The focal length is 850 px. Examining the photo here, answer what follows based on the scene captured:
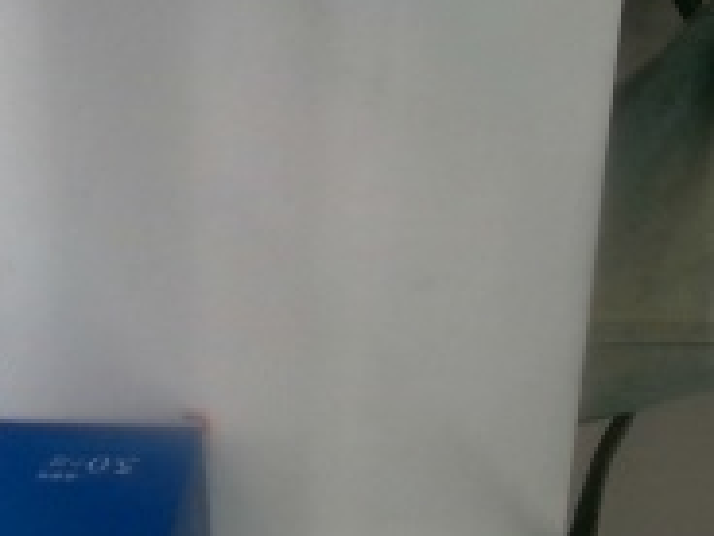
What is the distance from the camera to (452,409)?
32.6 cm

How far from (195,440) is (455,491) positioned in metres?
0.104

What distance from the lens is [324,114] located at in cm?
28.7

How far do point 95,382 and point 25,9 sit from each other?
0.456 ft

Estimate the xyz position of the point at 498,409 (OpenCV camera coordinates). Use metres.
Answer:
(0.053, 0.053, 0.326)

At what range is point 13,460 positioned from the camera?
0.302 m

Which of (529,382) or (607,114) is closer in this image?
(607,114)

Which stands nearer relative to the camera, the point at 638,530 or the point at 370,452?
the point at 370,452

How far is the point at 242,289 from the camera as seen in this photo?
0.308m

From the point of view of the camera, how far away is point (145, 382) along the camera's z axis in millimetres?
320

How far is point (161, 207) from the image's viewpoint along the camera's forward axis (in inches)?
11.69

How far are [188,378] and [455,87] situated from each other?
146 millimetres

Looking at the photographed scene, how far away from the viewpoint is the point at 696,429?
41.68 inches

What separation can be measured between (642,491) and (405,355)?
872mm

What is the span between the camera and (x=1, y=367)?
1.041 feet

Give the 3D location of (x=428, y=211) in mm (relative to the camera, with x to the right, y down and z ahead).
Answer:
(25, -20, 299)

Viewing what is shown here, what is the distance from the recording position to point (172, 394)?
1.057 ft

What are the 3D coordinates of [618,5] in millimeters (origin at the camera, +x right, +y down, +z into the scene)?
(85, -86, 277)

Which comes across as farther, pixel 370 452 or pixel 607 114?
pixel 370 452

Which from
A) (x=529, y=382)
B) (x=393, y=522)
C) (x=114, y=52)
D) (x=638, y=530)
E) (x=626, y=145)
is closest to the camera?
(x=114, y=52)

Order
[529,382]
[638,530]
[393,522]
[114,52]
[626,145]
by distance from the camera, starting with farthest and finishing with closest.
1. [638,530]
2. [626,145]
3. [393,522]
4. [529,382]
5. [114,52]

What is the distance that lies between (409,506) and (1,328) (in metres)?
0.173

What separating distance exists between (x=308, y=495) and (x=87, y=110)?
171mm
